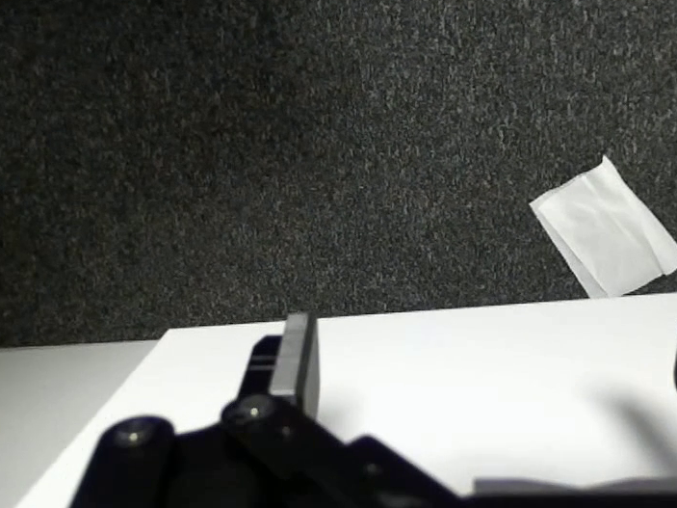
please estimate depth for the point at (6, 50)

97.6 centimeters

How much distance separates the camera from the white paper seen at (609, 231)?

95.9 centimeters

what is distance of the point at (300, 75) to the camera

95.4 centimeters

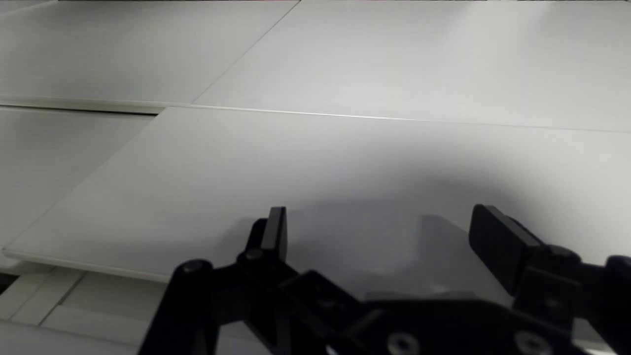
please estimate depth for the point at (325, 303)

8.6 centimeters

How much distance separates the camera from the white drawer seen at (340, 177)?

22.3 centimeters

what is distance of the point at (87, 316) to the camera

17.1 centimeters

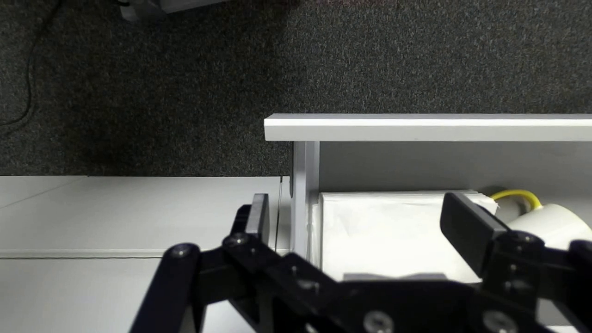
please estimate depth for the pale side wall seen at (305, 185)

34.9 centimeters

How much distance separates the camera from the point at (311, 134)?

27.1 centimeters

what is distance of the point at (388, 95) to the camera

108.9 centimeters

